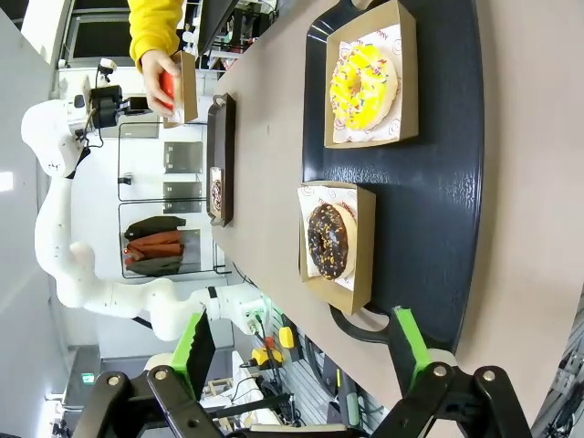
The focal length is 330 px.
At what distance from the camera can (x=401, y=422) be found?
0.07 meters

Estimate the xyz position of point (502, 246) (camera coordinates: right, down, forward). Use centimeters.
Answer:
(16.5, 1.5, 22.5)

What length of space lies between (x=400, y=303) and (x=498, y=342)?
120 mm

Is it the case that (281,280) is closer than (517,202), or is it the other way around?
(517,202)

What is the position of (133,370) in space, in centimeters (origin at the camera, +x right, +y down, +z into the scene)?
(-231.9, 207.7, 414.1)

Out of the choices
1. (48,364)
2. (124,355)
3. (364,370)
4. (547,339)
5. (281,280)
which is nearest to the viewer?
(547,339)

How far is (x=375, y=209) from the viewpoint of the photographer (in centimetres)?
35.7

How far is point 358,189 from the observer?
1.109ft

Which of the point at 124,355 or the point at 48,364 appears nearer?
the point at 48,364

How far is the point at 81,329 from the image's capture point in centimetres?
382.0

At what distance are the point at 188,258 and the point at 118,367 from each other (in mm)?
1972

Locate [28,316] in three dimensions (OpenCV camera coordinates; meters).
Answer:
(-2.782, 0.935, 2.609)

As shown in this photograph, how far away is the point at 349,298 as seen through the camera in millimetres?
375

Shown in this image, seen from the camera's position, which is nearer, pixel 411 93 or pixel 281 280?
pixel 411 93

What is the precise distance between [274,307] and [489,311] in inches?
34.25

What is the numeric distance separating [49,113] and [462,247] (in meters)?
0.73

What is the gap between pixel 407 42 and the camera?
0.27m

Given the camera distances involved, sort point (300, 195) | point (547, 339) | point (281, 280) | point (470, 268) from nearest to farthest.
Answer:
point (547, 339), point (470, 268), point (300, 195), point (281, 280)

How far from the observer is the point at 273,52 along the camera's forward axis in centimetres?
62.1

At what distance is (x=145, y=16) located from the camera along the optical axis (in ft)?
1.70

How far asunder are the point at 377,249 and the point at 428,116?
15.5cm

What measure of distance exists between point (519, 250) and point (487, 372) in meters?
0.17

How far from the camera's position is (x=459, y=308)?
0.26 metres
